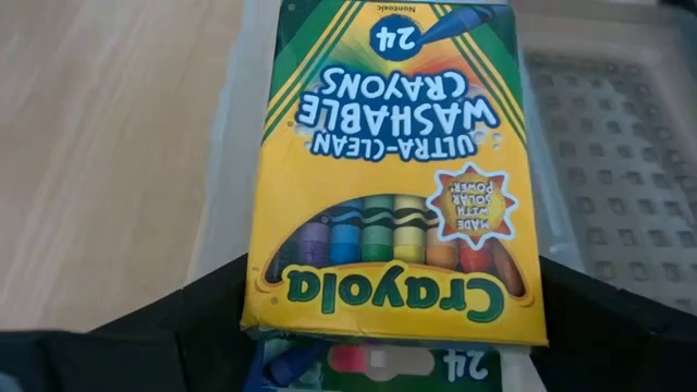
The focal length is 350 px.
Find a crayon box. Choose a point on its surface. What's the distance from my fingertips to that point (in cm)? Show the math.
Where the fingertips would meet: pixel (384, 258), depth ≈ 10.9 cm
Crayon box: pixel (393, 248), depth ≈ 8.2 cm
Ahead = object depth - fingertip depth = 8.2 - 10.9 = -2.7 cm
Right of the fingertips ≈ 0.0 cm
Down from the fingertips ≈ -0.7 cm
Straight-line distance = sqrt(ahead^2 + right^2 + down^2) = sqrt((-2.7)^2 + 0.0^2 + (-0.7)^2) = 2.8 cm
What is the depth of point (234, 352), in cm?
7.8
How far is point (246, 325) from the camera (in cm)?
7.6
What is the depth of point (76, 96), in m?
0.174
